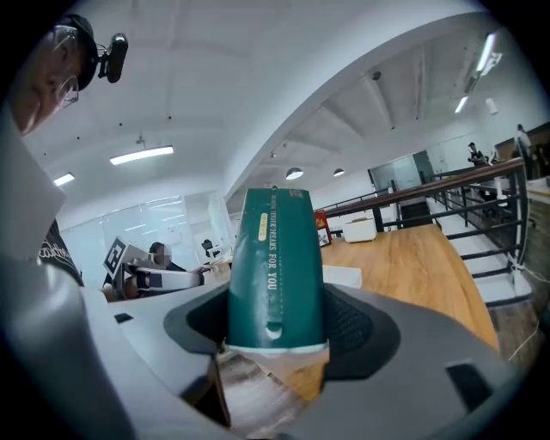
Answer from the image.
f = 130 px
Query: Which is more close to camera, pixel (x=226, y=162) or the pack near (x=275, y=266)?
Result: the pack near (x=275, y=266)
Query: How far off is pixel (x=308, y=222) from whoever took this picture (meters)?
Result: 0.106 m
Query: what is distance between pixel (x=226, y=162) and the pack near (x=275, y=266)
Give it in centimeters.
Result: 357.4 cm
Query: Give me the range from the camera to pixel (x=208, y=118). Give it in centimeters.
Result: 222.5 cm
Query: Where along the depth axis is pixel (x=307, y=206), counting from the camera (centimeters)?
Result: 11.4 cm
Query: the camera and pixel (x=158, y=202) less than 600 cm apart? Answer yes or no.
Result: yes
